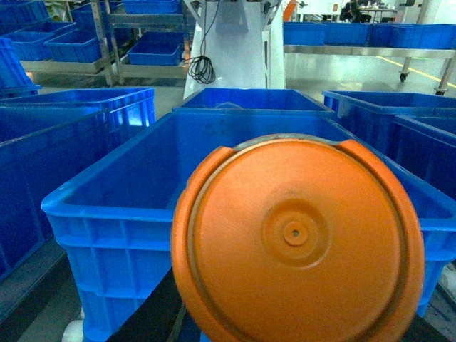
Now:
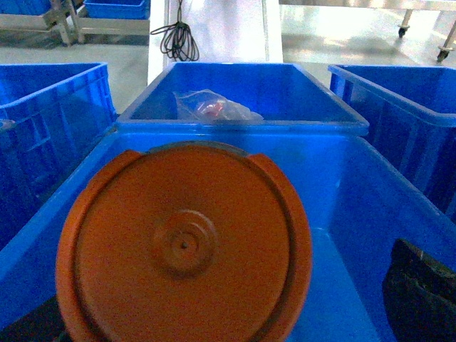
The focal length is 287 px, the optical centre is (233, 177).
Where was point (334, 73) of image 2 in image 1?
[326, 96]
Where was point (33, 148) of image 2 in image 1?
[110, 132]
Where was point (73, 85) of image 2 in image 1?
[134, 98]
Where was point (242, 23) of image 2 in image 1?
[256, 62]
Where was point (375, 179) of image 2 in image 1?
[332, 135]
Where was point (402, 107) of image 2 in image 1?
[364, 106]
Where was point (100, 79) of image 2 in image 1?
[149, 98]
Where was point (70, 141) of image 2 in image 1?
[129, 135]
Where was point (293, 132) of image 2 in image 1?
[284, 114]
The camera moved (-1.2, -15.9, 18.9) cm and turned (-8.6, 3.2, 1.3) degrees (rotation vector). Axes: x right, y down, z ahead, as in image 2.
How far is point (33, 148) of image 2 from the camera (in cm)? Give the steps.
Same point in image 1: (110, 132)
Lens distortion: small
Corrected for the turn = (110, 132) rotated by (8.6, -3.2, -1.3) degrees = (84, 88)
Shift in y = 88 - 148 = -60 px
Pixels from centre = 88 - 177 = -89 px
Depth = (focal length * move down - pixels from centre * move ahead) / shift = (287 * (-15.9) - (-89) * 18.9) / (-60) = (-4563.3 - (-1682.1)) / (-60) = -2881.2 / (-60) = 48.0 cm
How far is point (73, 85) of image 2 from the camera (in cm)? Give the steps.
Same point in image 1: (134, 98)
Lens distortion: small
Corrected for the turn = (134, 98) rotated by (8.6, -3.2, -1.3) degrees = (107, 50)
Shift in y = 50 - 85 = -35 px
Pixels from centre = 50 - 177 = -127 px
Depth = (focal length * move down - pixels from centre * move ahead) / shift = (287 * (-15.9) - (-127) * 18.9) / (-35) = (-4563.3 - (-2400.3)) / (-35) = -2163 / (-35) = 61.8 cm
